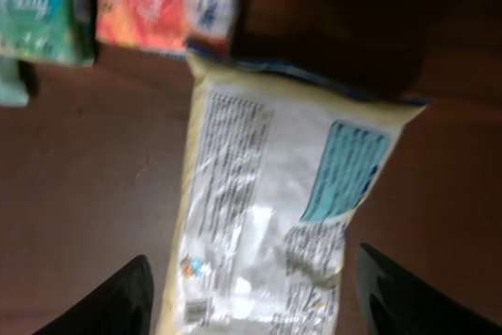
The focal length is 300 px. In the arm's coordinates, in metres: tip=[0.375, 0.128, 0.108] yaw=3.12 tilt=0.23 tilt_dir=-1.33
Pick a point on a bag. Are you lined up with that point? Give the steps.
Bag: at (274, 186)
Spot straight below the gripper: (253, 201)
Error right in the image ~ 0.011 m
Error up in the image ~ 0.009 m
Image right, in the arm's axes = (cos(yaw), sin(yaw)) = (cos(3.12), sin(3.12)) = (-1.000, 0.022)
Image up, in the arm's axes = (-sin(yaw), cos(yaw)) = (-0.022, -1.000)
Move = error right * image right + error up * image up = 0.011 * (-1.000, 0.022) + 0.009 * (-0.022, -1.000) = (-0.011, -0.009) m
Target = tip + move = (0.375, 0.128) + (-0.011, -0.009) = (0.364, 0.119) m
Distance to move = sqrt((-0.011)**2 + (-0.009)**2) = 0.014 m
Lined up (within 0.02 m)? 0.014 < 0.02, so yes
